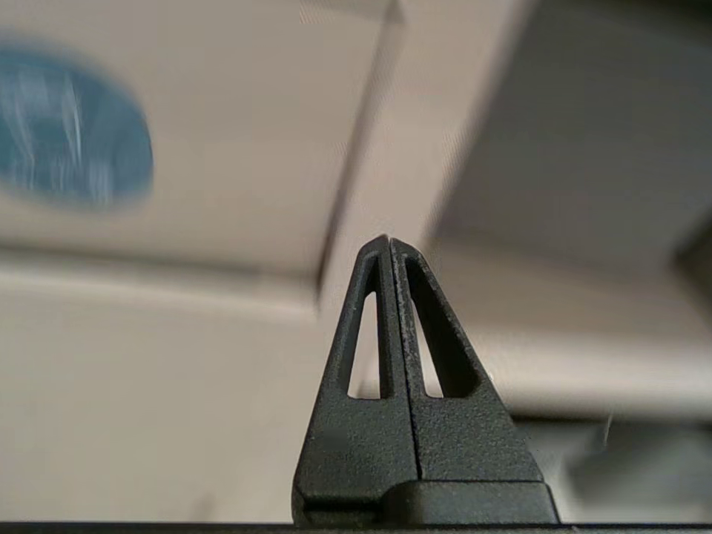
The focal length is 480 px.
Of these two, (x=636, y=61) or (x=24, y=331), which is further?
(x=636, y=61)

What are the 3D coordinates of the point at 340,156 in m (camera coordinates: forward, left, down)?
(0.261, 0.009, -0.060)

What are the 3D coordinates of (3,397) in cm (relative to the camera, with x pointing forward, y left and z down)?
(38.7, 29.0, 10.7)

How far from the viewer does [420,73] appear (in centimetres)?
22.2

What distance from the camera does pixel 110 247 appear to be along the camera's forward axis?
0.305m

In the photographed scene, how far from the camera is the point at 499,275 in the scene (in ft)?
1.895

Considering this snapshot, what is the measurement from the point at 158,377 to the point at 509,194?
41.4cm

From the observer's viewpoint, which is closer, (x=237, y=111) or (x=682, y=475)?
(x=237, y=111)

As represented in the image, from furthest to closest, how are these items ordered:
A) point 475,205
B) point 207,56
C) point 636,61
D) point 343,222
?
1. point 475,205
2. point 636,61
3. point 343,222
4. point 207,56

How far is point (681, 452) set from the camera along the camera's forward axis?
0.658 meters

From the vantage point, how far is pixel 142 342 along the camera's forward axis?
1.151 feet

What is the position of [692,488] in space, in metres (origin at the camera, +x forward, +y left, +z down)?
(0.759, -0.532, 0.351)

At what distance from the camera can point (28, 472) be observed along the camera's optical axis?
49.4cm

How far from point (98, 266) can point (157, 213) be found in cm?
6.3

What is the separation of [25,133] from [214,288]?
136 mm

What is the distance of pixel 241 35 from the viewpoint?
208 mm

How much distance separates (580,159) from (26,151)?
1.605ft

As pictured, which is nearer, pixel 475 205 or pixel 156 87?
pixel 156 87

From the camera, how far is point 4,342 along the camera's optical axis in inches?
13.30

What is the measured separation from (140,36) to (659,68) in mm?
440

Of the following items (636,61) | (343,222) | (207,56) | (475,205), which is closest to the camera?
(207,56)

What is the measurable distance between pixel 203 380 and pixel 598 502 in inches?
29.31

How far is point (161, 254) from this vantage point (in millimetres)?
312
